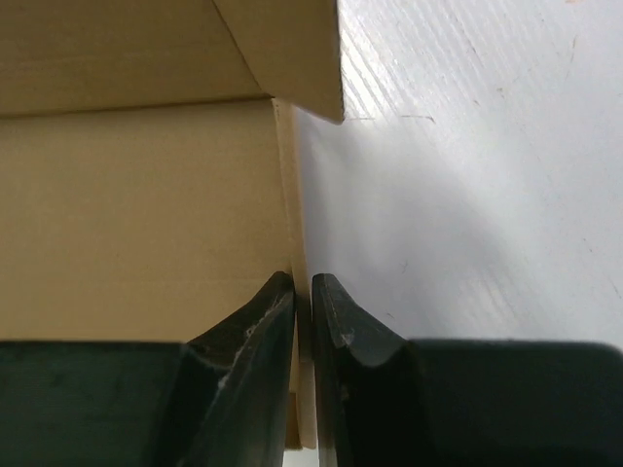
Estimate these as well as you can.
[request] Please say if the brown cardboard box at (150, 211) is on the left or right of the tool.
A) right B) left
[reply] B)
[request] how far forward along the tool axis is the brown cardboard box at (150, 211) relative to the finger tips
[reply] 0.7in
